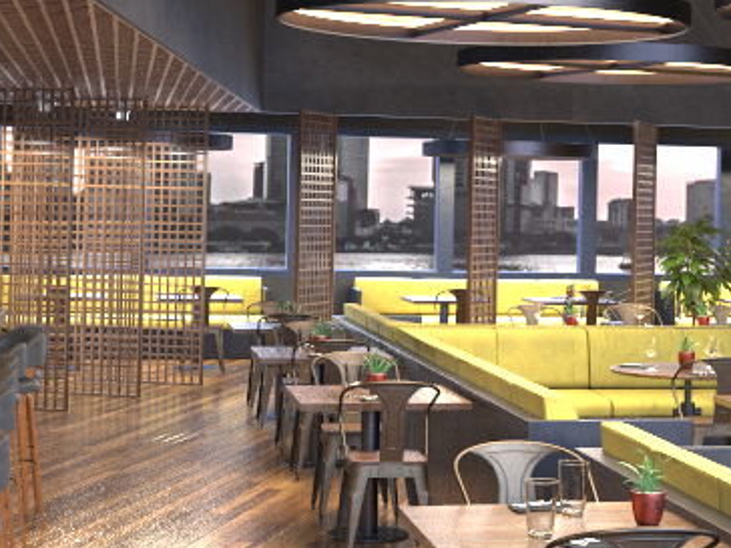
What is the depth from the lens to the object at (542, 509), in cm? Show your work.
Opposite edges: (542, 477), (537, 539)
Actual size parallel to the image plane ≈ 19.3 cm
Size in the image = √((542 - 537)² + (539 - 477)²) = 62 px
Focal length ≈ 1780 px
Depth = focal length · actual size / size in the image = 1780 · 19.3 / 62 = 554.1 cm
